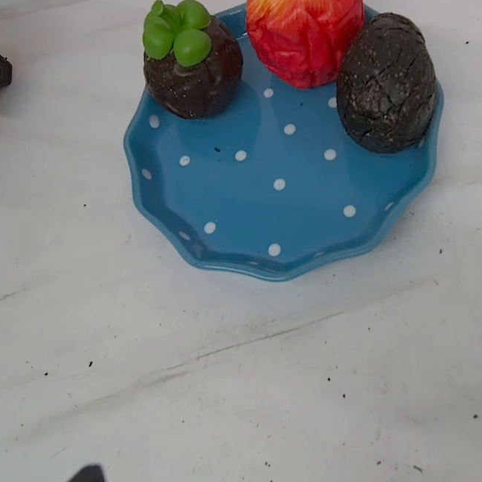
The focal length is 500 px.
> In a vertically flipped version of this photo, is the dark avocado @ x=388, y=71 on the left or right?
right
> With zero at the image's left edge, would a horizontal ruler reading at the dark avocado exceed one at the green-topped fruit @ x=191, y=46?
yes
